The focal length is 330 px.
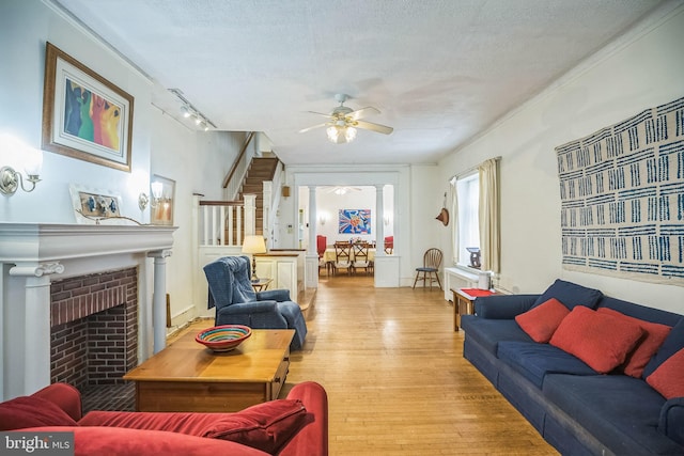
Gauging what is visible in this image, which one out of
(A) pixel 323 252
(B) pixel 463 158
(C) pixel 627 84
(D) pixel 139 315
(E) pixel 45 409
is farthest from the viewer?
(A) pixel 323 252

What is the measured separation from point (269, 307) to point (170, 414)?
178cm

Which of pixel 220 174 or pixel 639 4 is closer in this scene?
pixel 639 4

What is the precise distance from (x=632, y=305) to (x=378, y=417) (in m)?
1.95

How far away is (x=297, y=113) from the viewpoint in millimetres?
4031

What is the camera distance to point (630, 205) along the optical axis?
239cm

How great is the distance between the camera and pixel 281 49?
258cm

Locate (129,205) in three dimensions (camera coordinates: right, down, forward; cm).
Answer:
(-187, -20, 286)

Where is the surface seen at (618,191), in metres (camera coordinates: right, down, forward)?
(2.12, -0.28, 2.49)

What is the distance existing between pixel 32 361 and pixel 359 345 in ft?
9.26

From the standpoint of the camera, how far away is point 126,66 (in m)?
2.79

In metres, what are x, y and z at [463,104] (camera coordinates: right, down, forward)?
(1.40, -1.43, 3.75)

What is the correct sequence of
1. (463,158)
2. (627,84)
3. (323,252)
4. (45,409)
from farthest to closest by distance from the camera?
(323,252)
(463,158)
(627,84)
(45,409)

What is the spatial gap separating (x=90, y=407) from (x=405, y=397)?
8.12 ft

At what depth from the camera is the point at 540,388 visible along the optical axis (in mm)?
2084

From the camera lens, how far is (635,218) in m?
2.35

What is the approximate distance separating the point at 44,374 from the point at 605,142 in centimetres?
418

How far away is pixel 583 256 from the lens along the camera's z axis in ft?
9.40

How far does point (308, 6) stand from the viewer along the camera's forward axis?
209cm

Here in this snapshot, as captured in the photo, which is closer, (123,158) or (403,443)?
(403,443)

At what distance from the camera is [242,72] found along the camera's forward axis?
9.69ft

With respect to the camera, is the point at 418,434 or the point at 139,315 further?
the point at 139,315

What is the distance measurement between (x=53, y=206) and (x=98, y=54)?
125 centimetres
